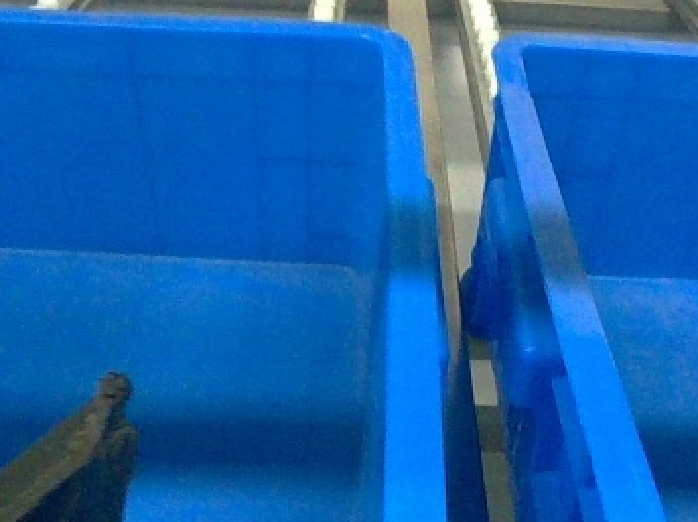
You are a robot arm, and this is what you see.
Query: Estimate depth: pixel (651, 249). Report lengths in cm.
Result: Approx. 48.8 cm
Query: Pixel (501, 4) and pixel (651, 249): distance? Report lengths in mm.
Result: Approx. 566 mm
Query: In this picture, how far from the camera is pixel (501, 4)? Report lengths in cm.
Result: Approx. 96.3 cm
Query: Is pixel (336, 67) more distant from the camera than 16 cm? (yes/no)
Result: Yes
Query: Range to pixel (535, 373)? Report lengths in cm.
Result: Approx. 26.7 cm
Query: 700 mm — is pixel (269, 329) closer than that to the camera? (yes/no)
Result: Yes
